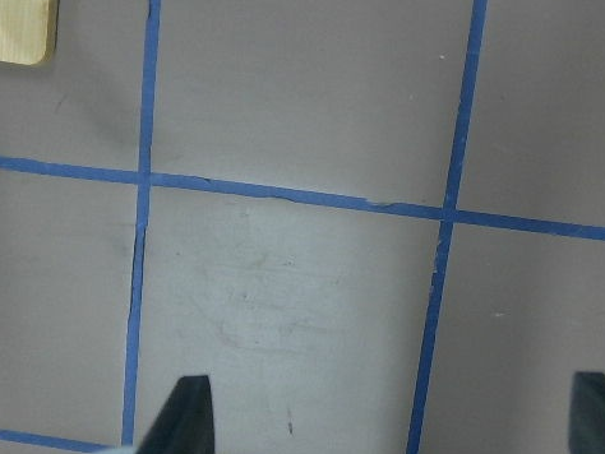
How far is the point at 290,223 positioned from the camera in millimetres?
465

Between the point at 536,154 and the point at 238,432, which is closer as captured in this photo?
the point at 536,154

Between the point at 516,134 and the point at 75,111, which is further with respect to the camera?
the point at 75,111

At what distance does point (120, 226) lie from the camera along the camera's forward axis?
0.483 metres

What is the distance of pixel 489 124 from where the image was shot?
0.434 m

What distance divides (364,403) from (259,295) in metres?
0.122

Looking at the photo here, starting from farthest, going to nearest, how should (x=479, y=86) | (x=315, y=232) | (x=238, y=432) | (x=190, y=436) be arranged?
(x=238, y=432) → (x=315, y=232) → (x=479, y=86) → (x=190, y=436)

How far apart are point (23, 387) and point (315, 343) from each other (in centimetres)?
25.1

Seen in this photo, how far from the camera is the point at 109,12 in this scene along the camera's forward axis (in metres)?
0.461

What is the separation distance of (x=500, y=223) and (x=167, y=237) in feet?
0.848

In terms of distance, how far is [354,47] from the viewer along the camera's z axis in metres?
0.440

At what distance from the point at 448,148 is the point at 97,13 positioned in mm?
281

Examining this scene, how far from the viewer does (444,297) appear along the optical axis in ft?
1.498

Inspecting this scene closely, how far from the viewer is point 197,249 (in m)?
0.478

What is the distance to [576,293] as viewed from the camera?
443 mm

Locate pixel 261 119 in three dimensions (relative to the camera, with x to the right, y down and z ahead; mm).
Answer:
(-31, -81, 457)

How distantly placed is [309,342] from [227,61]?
22.5 centimetres

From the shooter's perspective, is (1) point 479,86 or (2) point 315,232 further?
(2) point 315,232

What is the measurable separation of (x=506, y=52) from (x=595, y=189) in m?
0.121

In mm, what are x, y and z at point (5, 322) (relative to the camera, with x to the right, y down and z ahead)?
(-244, 79, 509)

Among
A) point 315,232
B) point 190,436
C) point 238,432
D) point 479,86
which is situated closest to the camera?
point 190,436

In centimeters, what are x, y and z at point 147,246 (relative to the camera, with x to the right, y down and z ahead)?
(-12.2, 1.6, 48.3)

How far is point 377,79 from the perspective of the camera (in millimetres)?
441
